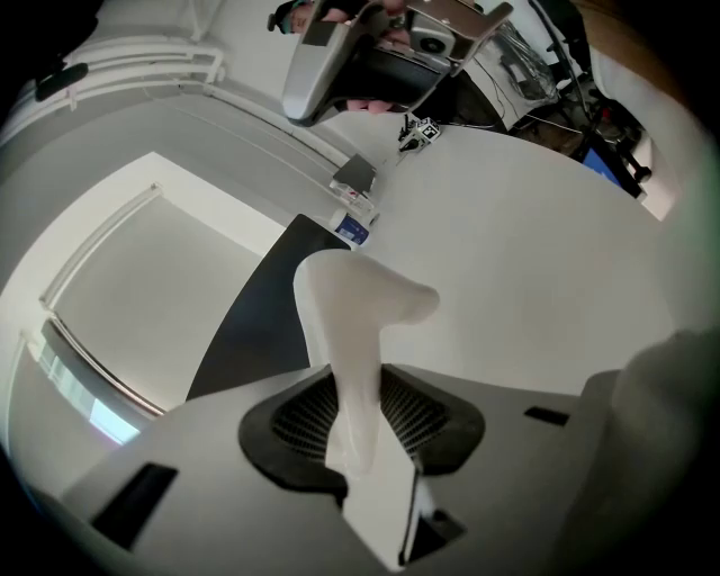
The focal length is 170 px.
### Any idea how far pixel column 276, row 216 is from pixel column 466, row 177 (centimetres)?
63.1 centimeters.

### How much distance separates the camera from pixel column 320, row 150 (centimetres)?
118.6 centimeters.

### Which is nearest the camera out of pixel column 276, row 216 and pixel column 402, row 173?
Pixel column 276, row 216.

